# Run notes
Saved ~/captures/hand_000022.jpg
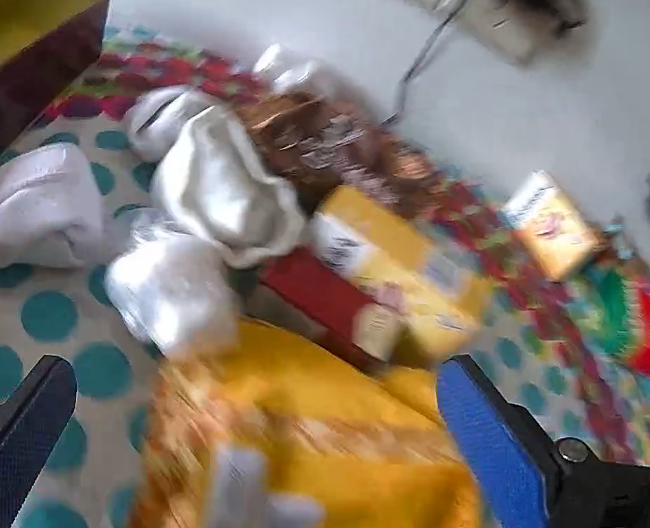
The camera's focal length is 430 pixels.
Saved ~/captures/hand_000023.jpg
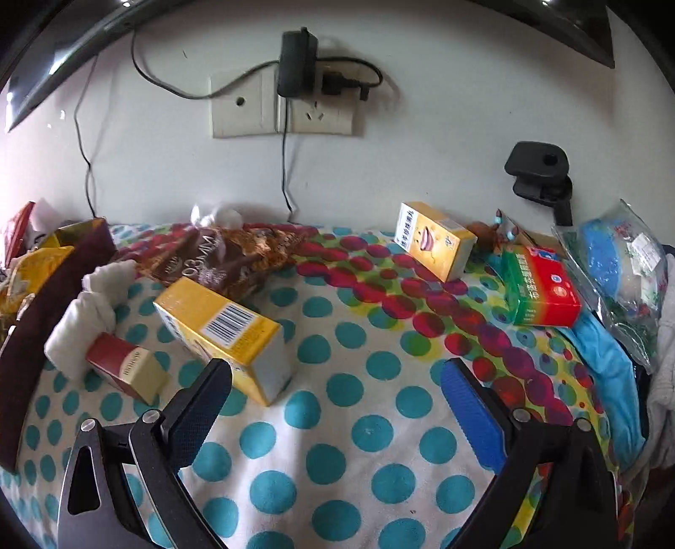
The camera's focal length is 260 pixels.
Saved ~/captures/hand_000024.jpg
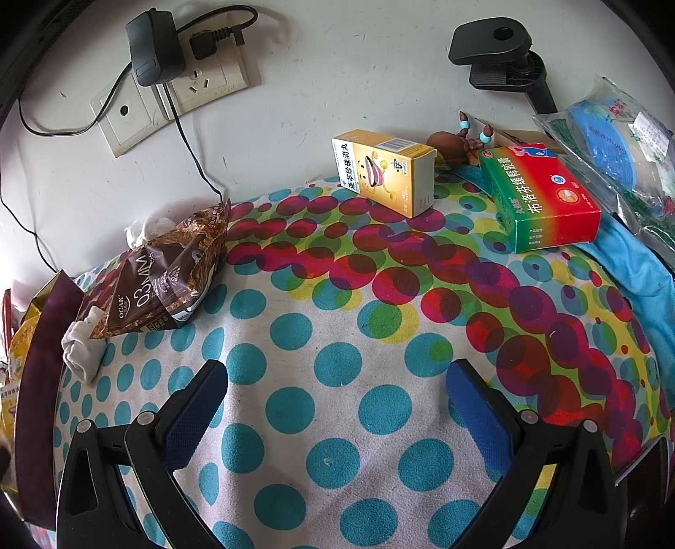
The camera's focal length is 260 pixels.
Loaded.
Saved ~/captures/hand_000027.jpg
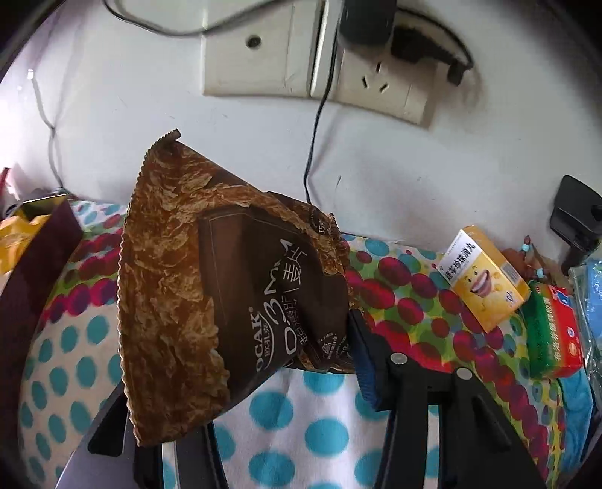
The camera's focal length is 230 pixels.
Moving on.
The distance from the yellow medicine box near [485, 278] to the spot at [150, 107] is 339 millimeters.
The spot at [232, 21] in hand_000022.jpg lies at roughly 324 millimeters from the camera.
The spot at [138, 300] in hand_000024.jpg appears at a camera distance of 143 millimeters.
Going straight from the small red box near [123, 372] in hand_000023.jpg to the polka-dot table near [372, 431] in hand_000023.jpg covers 158 millimeters.
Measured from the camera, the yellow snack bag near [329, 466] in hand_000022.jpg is 123 millimeters away.
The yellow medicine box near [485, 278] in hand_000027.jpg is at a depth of 156 millimeters.
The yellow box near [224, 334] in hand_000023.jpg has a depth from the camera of 122 millimeters.
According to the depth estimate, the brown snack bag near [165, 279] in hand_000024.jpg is 137 millimeters from the camera.
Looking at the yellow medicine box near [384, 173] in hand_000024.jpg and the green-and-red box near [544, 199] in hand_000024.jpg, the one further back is the yellow medicine box.
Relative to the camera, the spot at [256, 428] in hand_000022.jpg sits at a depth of 123 millimeters.
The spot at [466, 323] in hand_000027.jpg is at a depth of 163 millimeters.
